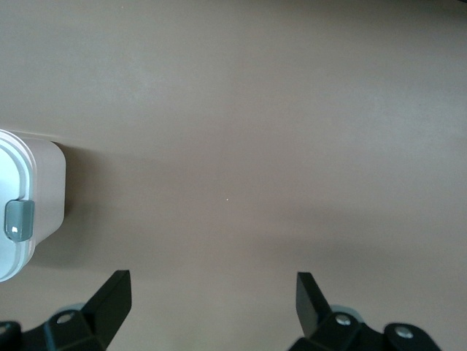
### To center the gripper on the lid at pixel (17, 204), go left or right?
Left

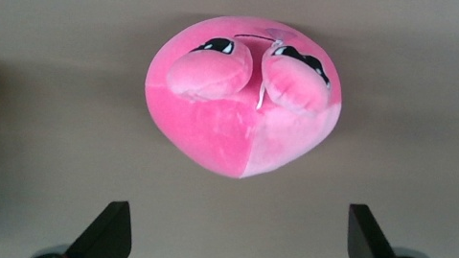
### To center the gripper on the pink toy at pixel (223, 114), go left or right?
Left

